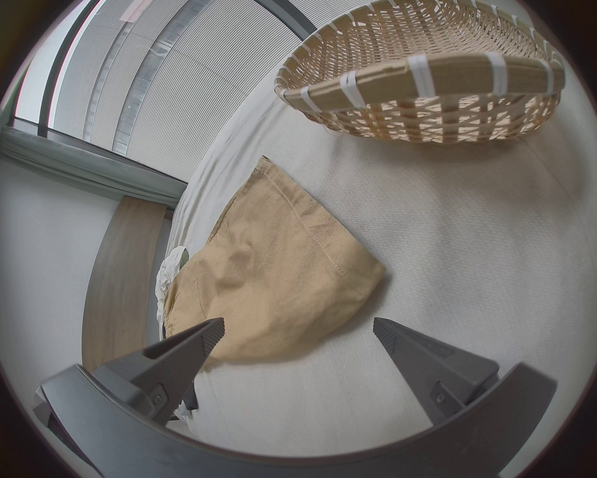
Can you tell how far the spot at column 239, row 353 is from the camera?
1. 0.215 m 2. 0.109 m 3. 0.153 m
3. 0.153 m
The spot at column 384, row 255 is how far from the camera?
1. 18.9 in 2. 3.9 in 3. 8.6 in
2. 3.9 in
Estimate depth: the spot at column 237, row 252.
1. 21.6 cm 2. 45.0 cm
1. 21.6 cm
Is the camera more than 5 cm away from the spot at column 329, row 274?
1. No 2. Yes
2. Yes
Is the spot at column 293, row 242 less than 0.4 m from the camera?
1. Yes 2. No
1. Yes
